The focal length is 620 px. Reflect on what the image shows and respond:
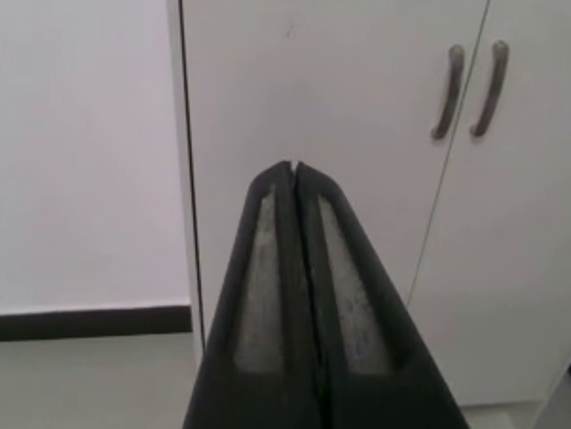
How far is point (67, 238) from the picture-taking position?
995 mm

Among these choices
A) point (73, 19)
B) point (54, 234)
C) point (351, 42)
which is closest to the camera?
point (351, 42)

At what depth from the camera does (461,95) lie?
22.55 inches

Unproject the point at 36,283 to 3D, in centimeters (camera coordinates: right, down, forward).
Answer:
(-43.4, 12.0, 105.6)

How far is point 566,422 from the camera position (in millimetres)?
1110

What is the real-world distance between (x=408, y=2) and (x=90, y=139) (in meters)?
0.536

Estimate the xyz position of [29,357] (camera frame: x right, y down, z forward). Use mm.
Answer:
(-472, 263, 1113)

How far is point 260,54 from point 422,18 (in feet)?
0.441

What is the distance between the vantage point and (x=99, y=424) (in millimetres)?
1038

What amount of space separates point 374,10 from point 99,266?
71.8 cm

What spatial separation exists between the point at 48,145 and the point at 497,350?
0.690m

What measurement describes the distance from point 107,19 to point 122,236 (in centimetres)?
37.3

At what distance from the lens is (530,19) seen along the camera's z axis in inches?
20.86

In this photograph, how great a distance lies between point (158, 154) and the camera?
0.909 meters

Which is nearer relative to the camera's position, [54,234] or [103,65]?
[103,65]

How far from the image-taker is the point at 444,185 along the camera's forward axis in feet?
2.112

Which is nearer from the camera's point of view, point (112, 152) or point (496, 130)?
point (496, 130)

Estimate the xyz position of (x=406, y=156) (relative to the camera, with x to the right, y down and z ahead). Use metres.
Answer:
(0.116, -0.056, 0.611)

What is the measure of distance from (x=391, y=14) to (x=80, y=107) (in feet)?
1.635

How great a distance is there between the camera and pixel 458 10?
51.4 centimetres

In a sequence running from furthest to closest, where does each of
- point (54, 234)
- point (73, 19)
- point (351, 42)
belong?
point (54, 234) > point (73, 19) > point (351, 42)

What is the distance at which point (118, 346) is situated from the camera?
114.5 centimetres

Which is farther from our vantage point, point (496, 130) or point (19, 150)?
point (19, 150)
